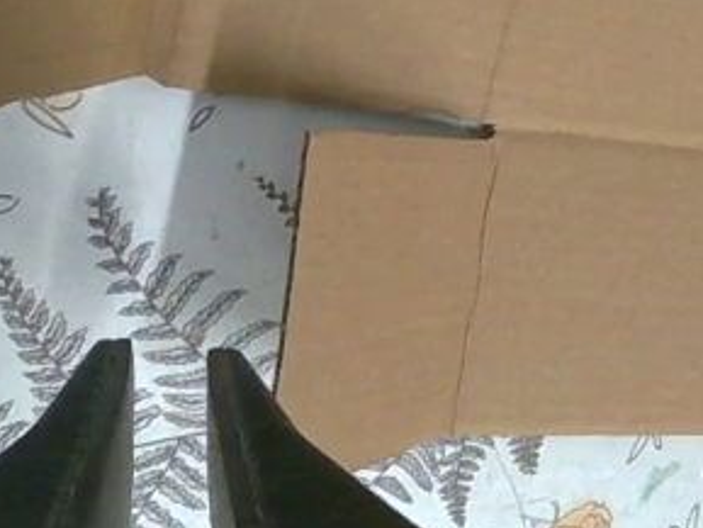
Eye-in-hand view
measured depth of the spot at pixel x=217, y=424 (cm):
11
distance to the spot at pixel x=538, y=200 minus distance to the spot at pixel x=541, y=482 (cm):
-3
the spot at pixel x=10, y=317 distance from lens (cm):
17
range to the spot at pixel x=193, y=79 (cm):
17
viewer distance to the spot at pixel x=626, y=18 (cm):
20
